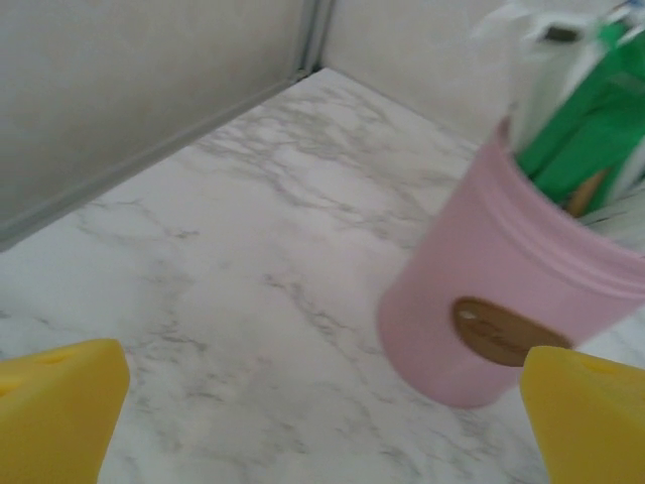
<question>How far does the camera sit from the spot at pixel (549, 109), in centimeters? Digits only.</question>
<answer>13</answer>
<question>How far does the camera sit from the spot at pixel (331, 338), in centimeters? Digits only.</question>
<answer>27</answer>
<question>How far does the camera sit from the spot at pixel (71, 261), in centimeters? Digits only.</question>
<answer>26</answer>
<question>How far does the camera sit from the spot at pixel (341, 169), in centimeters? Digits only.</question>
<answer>39</answer>
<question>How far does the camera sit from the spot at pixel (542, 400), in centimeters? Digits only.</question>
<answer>9</answer>
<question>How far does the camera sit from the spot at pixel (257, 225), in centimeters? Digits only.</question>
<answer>32</answer>
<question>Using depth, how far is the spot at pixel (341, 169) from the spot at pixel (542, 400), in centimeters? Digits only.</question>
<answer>32</answer>
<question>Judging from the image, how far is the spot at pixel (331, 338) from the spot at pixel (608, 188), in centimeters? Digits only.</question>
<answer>18</answer>
